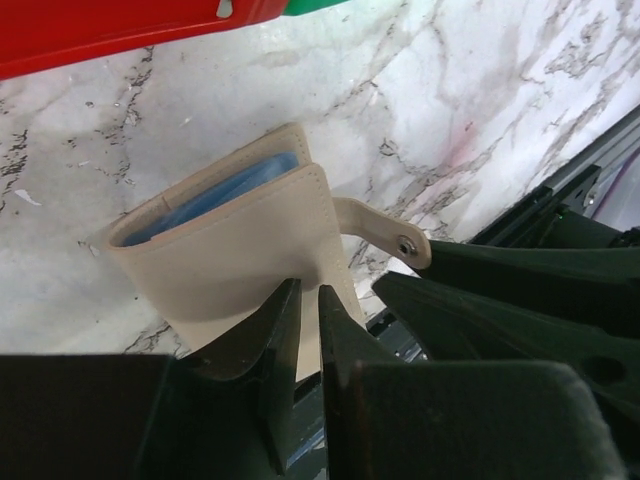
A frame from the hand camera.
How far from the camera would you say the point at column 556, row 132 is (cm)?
31.9
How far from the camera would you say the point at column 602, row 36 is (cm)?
28.7
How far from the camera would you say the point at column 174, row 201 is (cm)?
13.5
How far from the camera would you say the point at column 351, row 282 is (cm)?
17.1
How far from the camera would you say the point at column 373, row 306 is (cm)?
26.5
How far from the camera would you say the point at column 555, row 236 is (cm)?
37.7
